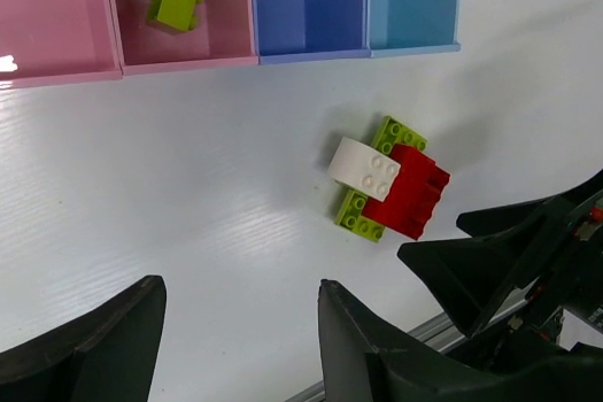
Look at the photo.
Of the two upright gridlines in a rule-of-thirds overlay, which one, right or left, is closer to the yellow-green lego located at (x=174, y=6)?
Left
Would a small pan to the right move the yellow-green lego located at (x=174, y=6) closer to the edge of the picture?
Yes
